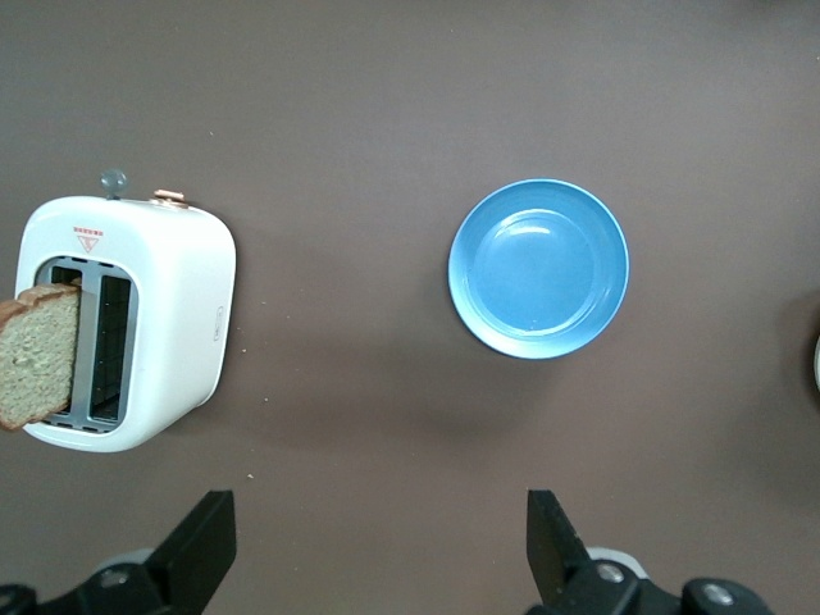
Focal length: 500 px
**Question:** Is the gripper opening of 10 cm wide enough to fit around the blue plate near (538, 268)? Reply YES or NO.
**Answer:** NO

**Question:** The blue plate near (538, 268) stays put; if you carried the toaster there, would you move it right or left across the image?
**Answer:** right

